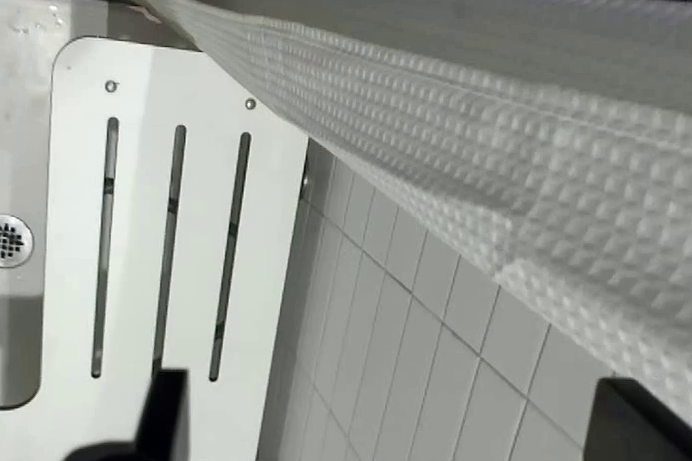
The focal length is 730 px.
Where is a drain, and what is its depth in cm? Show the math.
Position in the image: (3, 237)
Edge pixels: (4, 214), (4, 267)
Apparent size = 267 - 214 = 53 px
Physical size ≈ 10.6 cm
Depth = focal length * physical size / apparent size = 730 * 10.6 / 53 = 146.0 cm
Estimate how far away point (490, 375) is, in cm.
63.3
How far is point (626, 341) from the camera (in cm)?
23.0
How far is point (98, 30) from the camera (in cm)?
136.0
